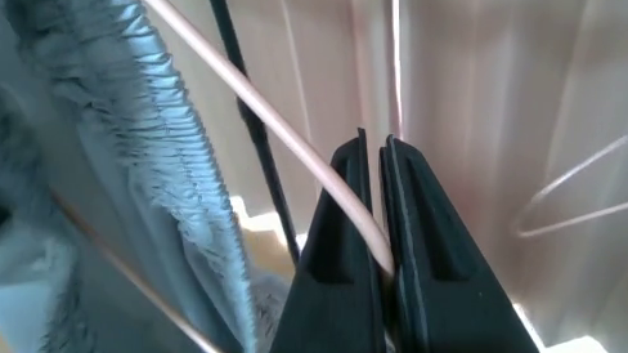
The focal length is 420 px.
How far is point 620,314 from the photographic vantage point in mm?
917

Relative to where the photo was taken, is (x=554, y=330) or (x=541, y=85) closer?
(x=541, y=85)

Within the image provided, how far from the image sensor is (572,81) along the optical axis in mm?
611

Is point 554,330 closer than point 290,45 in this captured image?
No

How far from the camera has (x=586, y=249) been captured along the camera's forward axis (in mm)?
823

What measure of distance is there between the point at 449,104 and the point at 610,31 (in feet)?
0.877

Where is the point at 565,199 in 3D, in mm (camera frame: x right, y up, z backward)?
(483, -43, -769)

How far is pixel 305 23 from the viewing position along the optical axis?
0.729 metres

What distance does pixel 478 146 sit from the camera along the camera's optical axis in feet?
2.536

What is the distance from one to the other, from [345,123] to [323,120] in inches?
1.84

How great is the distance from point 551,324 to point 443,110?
0.681 m

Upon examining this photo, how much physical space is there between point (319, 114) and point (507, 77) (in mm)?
372

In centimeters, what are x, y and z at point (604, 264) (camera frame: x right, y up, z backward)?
(60.3, -18.4, -82.7)

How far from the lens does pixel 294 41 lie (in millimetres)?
771

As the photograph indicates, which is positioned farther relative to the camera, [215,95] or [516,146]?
[215,95]

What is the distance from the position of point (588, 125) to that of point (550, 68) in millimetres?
127

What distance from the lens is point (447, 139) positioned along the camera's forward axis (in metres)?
0.798

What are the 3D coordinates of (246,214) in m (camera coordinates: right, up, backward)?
(-0.224, -0.126, -1.425)

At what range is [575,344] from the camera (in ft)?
3.226

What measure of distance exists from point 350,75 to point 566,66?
36.1 cm

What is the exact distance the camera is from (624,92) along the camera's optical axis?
58.6 cm
